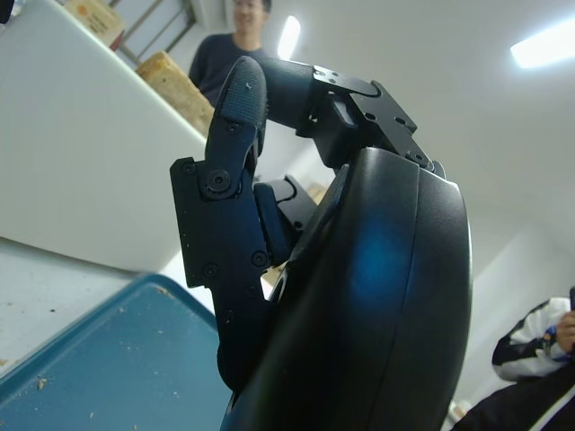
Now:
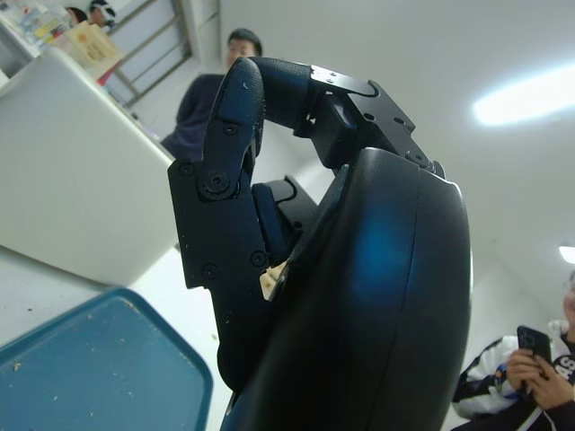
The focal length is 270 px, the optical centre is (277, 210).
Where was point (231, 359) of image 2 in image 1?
on the gripper
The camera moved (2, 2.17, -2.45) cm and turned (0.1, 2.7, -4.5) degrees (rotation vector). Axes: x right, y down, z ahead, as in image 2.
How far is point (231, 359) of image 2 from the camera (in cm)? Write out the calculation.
Match in image 1: it moves with the camera, so can't triangulate
Depth by eye ~ 6.8 cm
